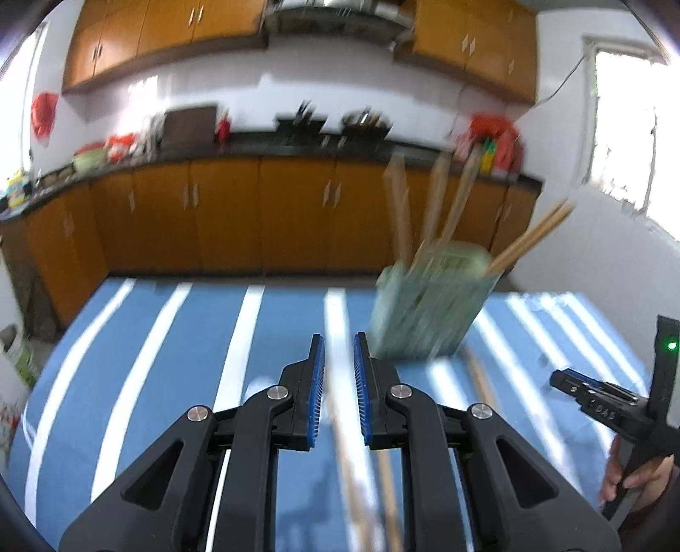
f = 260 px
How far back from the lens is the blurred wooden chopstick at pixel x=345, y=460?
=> Maybe 206mm.
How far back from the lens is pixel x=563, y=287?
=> Maybe 1318mm.
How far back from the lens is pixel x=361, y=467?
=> Maybe 200mm.
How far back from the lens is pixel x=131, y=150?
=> Maybe 1269mm.
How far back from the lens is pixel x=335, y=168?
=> Maybe 1244mm.
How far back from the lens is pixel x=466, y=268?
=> Maybe 305mm.
